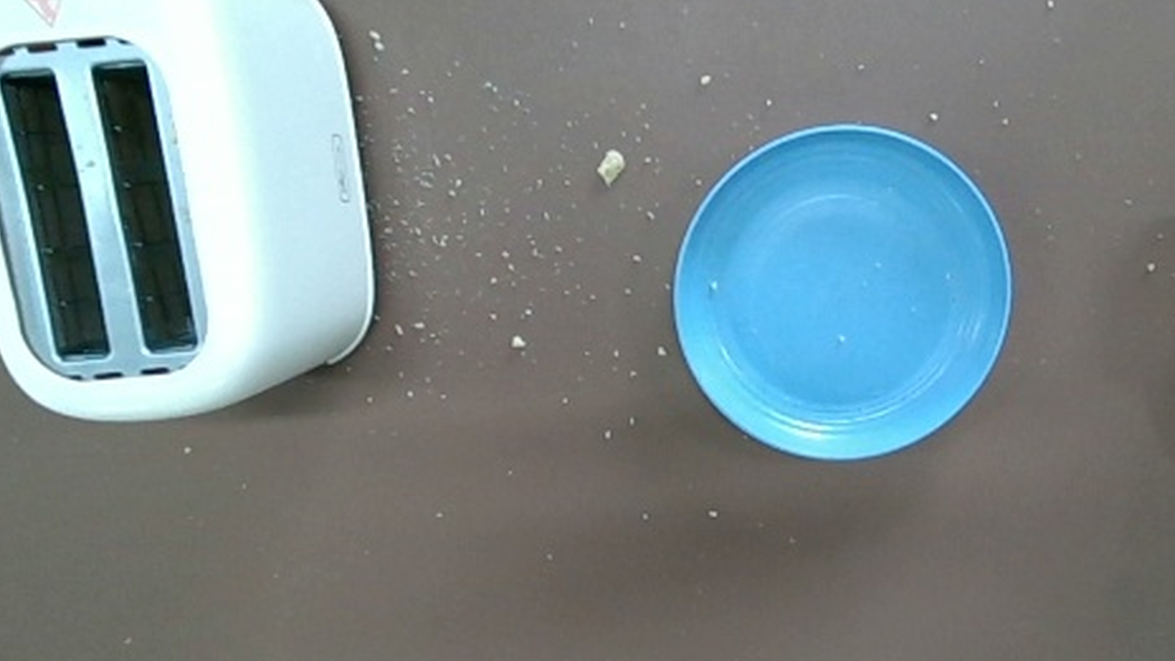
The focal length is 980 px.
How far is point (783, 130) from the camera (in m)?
0.58
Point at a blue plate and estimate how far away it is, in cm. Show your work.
Pixel: (841, 264)
Edge pixels: (674, 292), (1011, 292)
Apparent size = 1011 - 674 = 337 px
True size ≈ 19.8 cm
Depth = focal length · true size / apparent size = 980 · 19.8 / 337 = 57.6 cm
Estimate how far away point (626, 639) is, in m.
0.64
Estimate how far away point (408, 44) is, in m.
0.58
